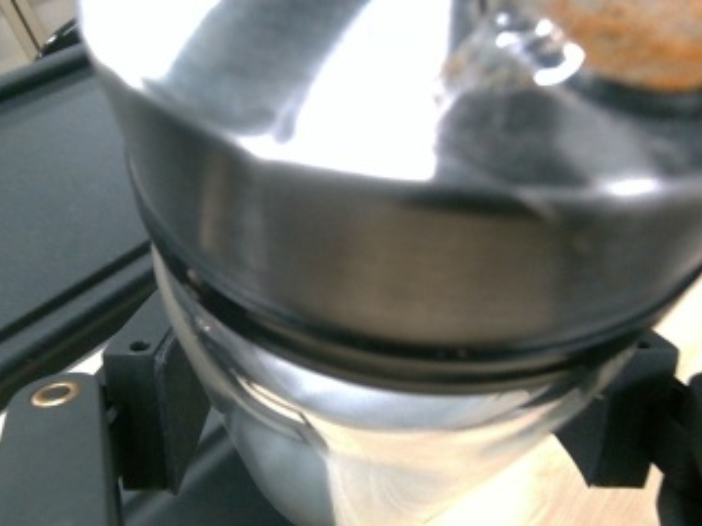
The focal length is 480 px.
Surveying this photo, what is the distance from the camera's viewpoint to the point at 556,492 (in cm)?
37.9

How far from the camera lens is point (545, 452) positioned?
398 mm

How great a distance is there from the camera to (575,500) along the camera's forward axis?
0.375 metres

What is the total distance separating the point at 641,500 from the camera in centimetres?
37.7

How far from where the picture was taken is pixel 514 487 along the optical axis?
0.380 metres

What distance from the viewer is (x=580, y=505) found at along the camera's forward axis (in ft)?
1.224
